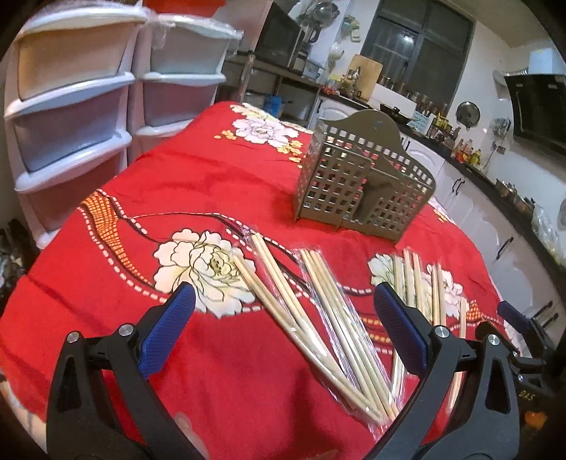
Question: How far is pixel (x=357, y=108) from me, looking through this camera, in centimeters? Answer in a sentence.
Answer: Pixel (x=357, y=108) has a depth from the camera of 155.5 centimeters.

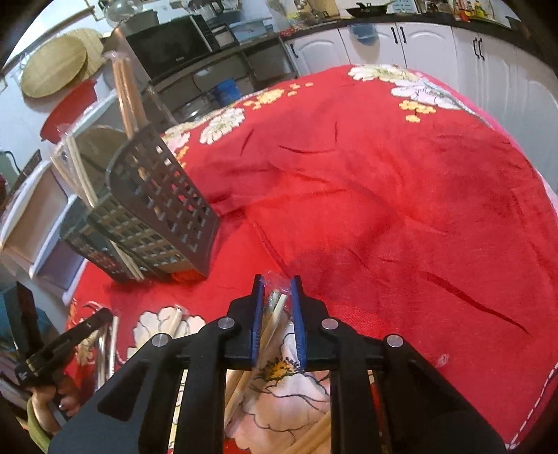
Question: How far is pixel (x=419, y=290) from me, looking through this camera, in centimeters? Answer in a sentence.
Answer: Pixel (x=419, y=290) has a depth from the camera of 9.8 centimeters.

